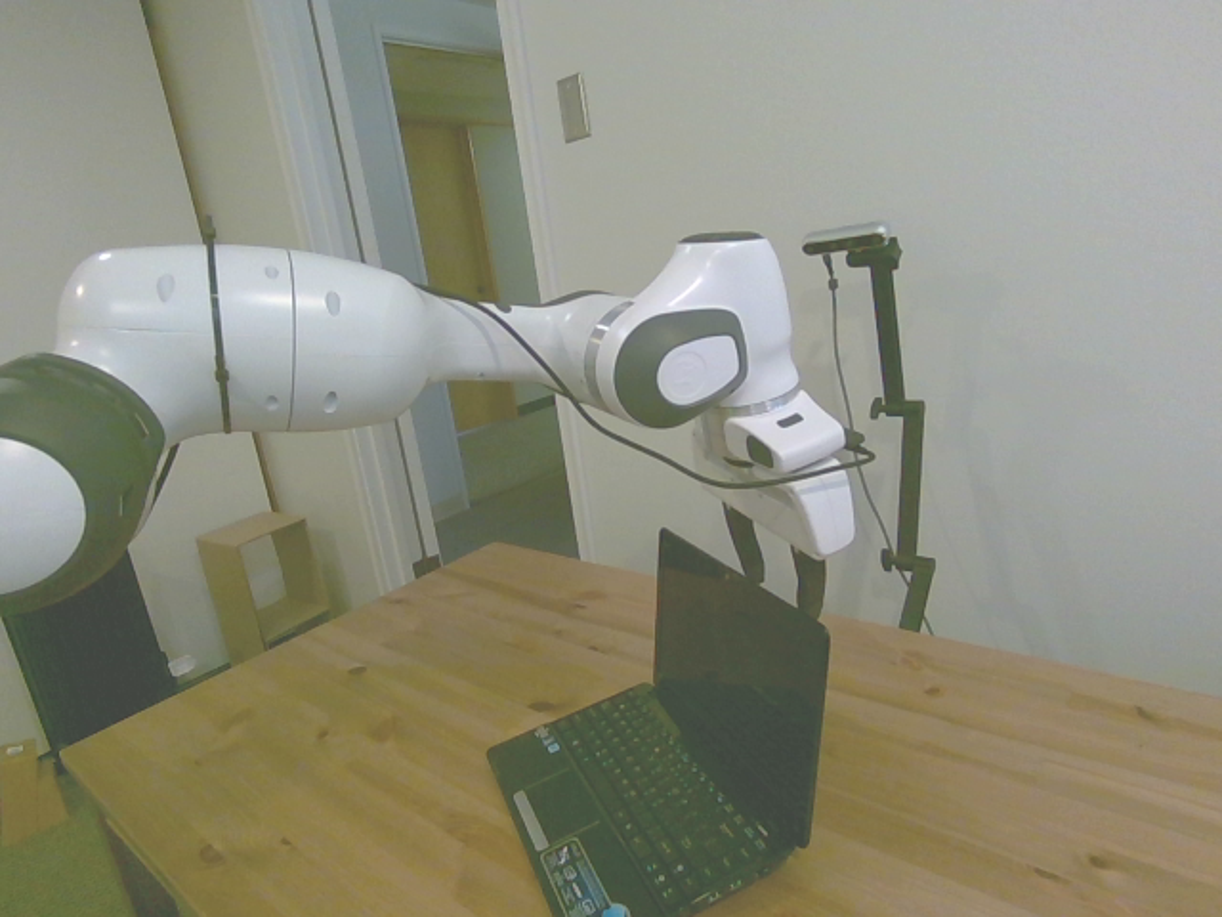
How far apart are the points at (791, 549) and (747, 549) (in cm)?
9.4
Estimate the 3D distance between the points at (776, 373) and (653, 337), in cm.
12.3
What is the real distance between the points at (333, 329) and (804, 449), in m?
0.343
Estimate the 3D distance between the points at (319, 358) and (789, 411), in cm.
35.6
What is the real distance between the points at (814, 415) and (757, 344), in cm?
7.5
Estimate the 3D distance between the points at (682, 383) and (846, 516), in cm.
17.3
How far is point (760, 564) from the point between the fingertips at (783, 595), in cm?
4.2
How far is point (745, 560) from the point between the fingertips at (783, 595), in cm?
4.9
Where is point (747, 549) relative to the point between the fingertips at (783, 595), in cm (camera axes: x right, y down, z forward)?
-3.1, -4.2, 1.8
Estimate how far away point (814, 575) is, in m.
0.651
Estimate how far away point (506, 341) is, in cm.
59.6
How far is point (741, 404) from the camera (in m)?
0.598
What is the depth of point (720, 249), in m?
0.554
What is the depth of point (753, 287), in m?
0.563
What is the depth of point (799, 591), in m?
0.663
